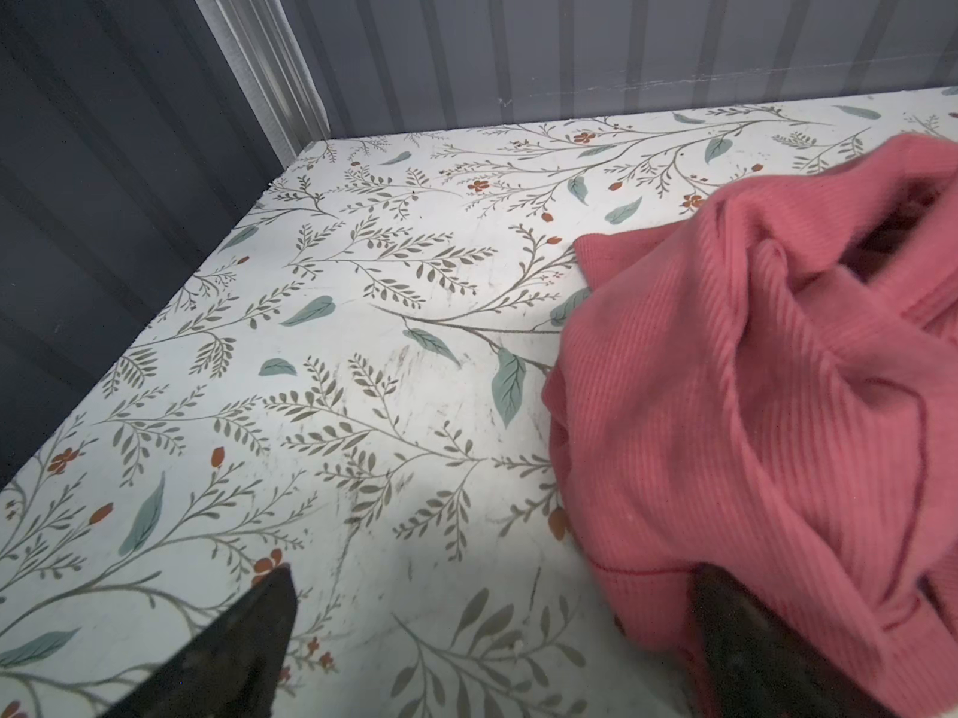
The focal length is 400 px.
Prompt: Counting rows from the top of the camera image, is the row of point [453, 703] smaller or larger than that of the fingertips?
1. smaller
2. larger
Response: 2

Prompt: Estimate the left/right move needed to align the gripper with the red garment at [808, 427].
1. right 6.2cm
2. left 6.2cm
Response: 1

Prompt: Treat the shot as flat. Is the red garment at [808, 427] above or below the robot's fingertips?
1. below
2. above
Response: 2

